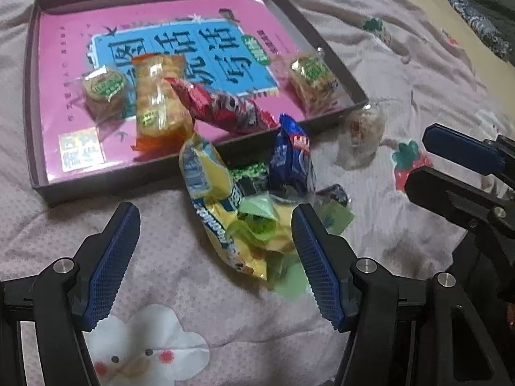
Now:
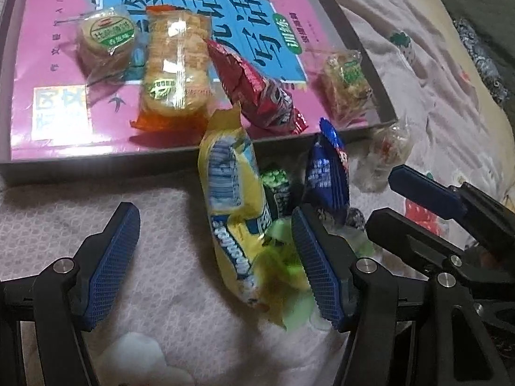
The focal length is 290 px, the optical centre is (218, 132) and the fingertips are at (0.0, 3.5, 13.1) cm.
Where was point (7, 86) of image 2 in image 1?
[38, 135]
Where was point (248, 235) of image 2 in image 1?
[224, 212]
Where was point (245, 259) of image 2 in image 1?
[224, 230]
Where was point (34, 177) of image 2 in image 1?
[67, 196]
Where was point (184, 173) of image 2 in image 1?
[178, 177]
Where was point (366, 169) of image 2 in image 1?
[344, 149]
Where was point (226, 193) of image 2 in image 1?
[197, 181]
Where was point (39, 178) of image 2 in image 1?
[71, 196]
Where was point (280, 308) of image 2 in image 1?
[265, 270]
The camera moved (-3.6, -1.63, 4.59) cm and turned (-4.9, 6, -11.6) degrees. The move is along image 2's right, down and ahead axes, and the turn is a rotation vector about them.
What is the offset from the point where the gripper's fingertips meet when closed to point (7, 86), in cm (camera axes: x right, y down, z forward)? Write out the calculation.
Same point in image 1: (38, 135)
Lens distortion: too large to triangulate
Depth ≈ 12.8 cm
Right of the camera ≈ -11.6 cm
Down from the camera ≈ -2.6 cm
Offset = (right, down, depth) - fingertips = (-11.6, -2.6, 12.8) - (0.0, 3.5, 13.1) = (-11.6, -6.1, -0.3) cm
Between the fingers? no
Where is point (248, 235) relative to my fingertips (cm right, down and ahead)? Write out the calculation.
Same point in image 1: (224, 212)
Lens distortion: small
With the camera's turn undone = (224, 212) rotated by (4.9, -6, 11.6) degrees = (180, 183)
Shift in x = 180 - 248 = -68 px
Pixels from centre = 180 - 218 = -38 px
Depth = (focal length · move right - pixels from centre · move ahead) / shift = (290 · (-3.6) - (-38) · 4.59) / (-68) = (-1044 - (-174.42)) / (-68) = -869.58 / (-68) = 12.8 cm
Right of the camera ≈ 1.4 cm
Down from the camera ≈ 4.7 cm
Offset = (right, down, depth) - fingertips = (1.4, 4.7, 12.8) - (0.0, 3.5, 13.1) = (1.4, 1.2, -0.3) cm
Between the fingers? maybe
